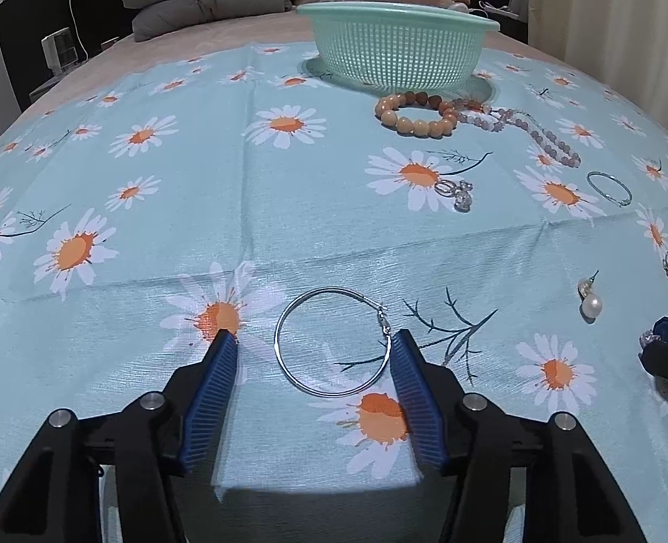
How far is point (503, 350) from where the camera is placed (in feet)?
0.371

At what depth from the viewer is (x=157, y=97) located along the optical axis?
0.296 m

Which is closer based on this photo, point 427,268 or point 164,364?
point 164,364

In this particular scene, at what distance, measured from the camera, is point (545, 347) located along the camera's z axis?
0.369 feet

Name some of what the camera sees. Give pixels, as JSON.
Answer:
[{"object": "large silver hoop earring", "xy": [334, 294]}]

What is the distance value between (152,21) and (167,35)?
132 mm

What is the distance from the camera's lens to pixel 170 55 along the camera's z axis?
0.499m

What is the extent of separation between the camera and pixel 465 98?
272 millimetres

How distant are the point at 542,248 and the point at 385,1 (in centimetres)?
134.3

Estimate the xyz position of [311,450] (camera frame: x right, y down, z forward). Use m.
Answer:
(-0.006, 0.055, 0.090)

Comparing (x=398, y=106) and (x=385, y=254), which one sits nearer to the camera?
(x=385, y=254)

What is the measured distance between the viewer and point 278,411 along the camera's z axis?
9.8 cm

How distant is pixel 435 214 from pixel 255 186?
0.095 meters

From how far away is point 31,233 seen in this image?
15.2 centimetres

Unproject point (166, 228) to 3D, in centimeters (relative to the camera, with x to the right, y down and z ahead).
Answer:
(-8.4, -2.1, 15.1)

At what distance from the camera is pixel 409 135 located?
214 mm

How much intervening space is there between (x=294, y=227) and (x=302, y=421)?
0.087 metres

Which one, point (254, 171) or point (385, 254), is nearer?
point (385, 254)
